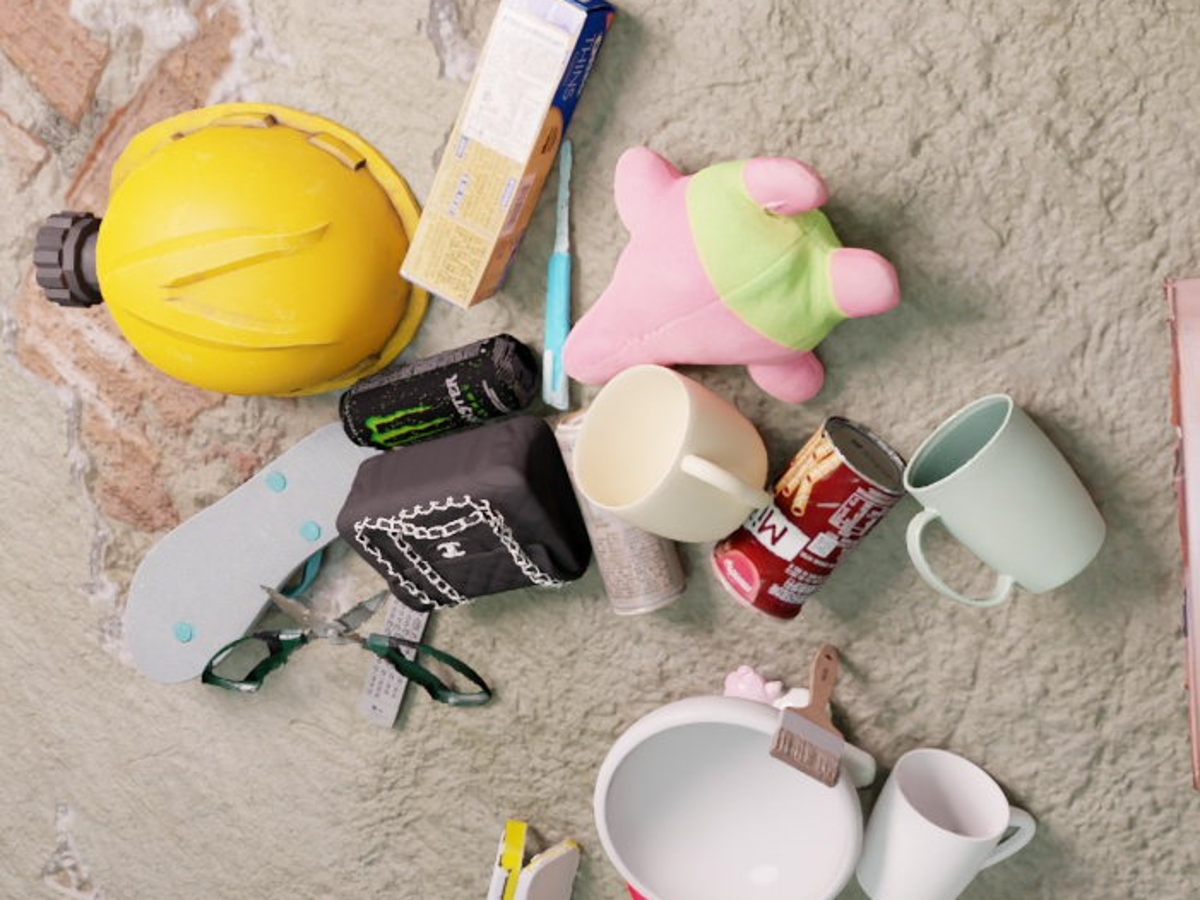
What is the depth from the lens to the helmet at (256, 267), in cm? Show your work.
Edges: (34, 248), (409, 248)
True size across the line of sight ≈ 24.9 cm
Apparent size = 409 − 34 = 375 px
Focal length ≈ 1570 px
Distance = focal length × true size ÷ apparent size = 1570 × 24.9 ÷ 375 = 104.2 cm
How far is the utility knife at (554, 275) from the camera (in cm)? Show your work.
Edges: (561, 143), (554, 410)
True size across the line of sight ≈ 17.4 cm
Apparent size = √((561 − 554)² + (410 − 143)²) = 267 px
Distance = focal length × true size ÷ apparent size = 1570 × 17.4 ÷ 267 = 102.3 cm
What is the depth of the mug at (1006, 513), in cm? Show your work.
Edges: (938, 425), (1049, 592)
True size across the line of sight ≈ 12.0 cm
Apparent size = √((1049 − 938)² + (592 − 425)²) = 201 px
Distance = focal length × true size ÷ apparent size = 1570 × 12.0 ÷ 201 = 93.7 cm
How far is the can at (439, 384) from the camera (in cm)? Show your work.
Edges: (342, 425), (538, 363)
True size across the line of sight ≈ 14.0 cm
Apparent size = √((538 − 342)² + (425 − 363)²) = 206 px
Distance = focal length × true size ÷ apparent size = 1570 × 14.0 ÷ 206 = 106.7 cm
